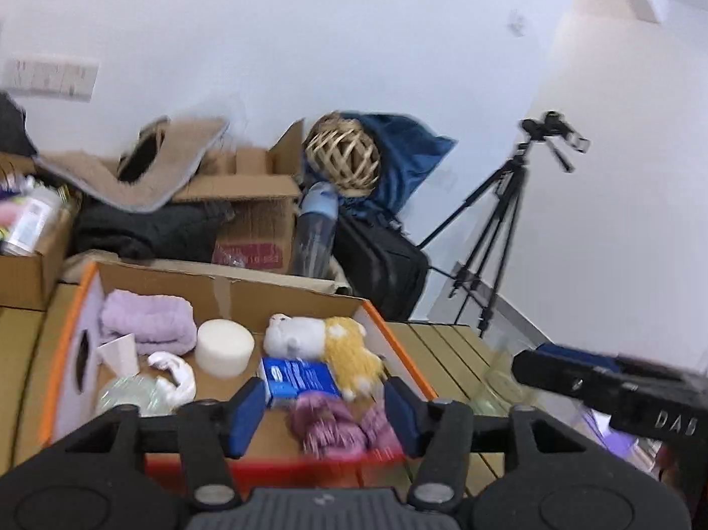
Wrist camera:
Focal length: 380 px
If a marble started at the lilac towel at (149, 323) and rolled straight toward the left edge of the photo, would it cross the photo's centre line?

No

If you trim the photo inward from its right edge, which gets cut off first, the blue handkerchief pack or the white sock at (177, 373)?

The blue handkerchief pack

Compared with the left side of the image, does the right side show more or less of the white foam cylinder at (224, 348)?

Less

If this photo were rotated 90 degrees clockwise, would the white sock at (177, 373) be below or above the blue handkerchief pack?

Above

